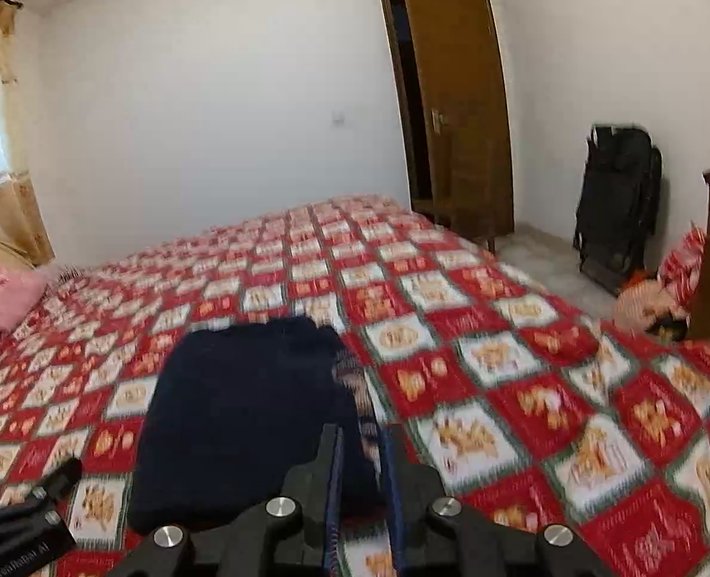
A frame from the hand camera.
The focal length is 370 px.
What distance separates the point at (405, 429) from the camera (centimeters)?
roughly 31.8 centimeters
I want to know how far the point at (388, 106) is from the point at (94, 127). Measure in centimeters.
roughly 195.0 centimeters
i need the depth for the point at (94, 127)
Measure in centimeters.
roughly 174.6 centimeters
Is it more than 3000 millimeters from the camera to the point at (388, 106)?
nope
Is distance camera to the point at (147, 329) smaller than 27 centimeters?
nope
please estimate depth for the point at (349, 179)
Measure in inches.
roughly 94.7 inches
